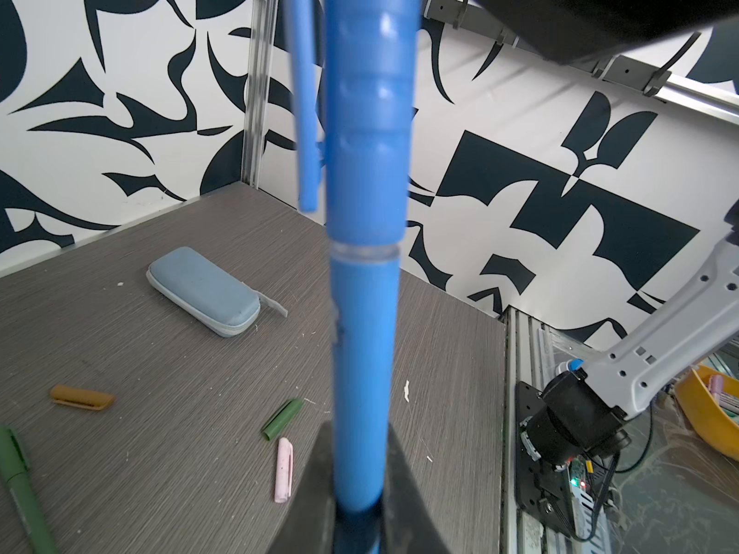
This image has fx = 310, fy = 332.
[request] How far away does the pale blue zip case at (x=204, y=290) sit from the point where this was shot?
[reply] I'd say 44.1 centimeters.
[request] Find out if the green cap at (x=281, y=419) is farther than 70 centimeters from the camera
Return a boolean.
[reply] false
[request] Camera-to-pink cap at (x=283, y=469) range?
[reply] Roughly 33.9 centimeters from the viewpoint.
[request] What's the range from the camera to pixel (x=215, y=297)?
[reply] Looks like 43.7 centimeters.
